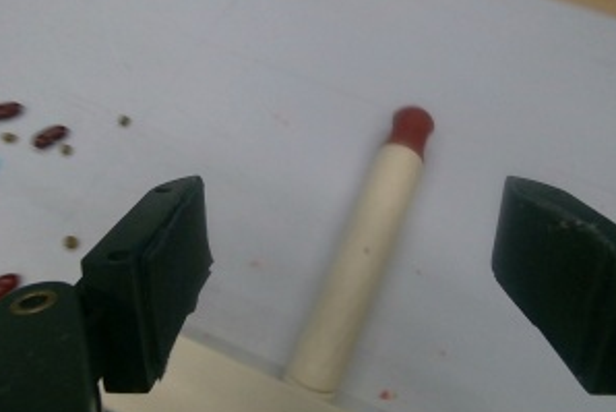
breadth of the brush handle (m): 0.022
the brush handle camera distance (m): 0.180
